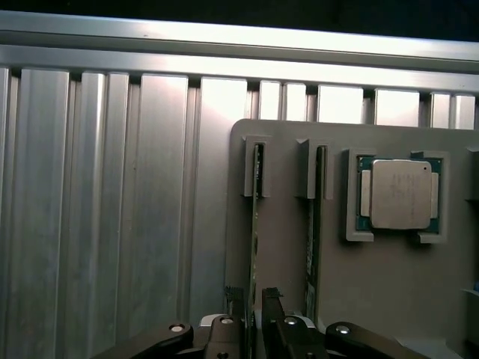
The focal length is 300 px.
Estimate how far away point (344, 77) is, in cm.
20.4
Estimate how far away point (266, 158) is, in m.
0.175
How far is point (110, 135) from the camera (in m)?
0.195
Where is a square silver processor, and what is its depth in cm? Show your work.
Position in the image: (401, 182)
Edges: (400, 229), (401, 160)
Size in the image = √((401 − 400)² + (229 − 160)²) = 69 px
Actual size ≈ 4.3 cm
Distance from the camera = focal length × actual size ÷ size in the image = 300 × 4.3 ÷ 69 = 18.7 cm
